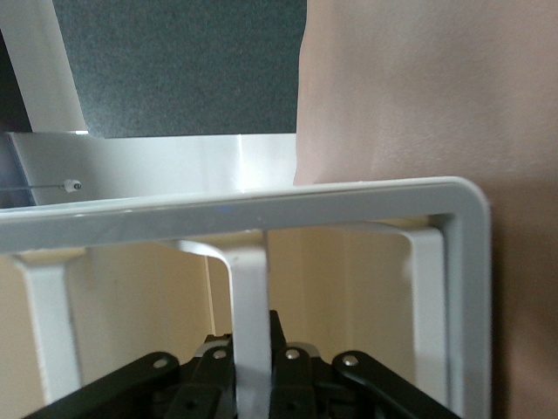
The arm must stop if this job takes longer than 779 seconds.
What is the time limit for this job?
779 seconds
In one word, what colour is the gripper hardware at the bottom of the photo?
Black
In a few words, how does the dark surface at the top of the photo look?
Dark blue-grey and finely speckled
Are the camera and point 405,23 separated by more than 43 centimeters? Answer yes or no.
no
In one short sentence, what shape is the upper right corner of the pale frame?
The corner is rounded.
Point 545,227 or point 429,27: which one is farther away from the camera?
point 429,27
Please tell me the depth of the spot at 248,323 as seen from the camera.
roughly 11.3 centimeters
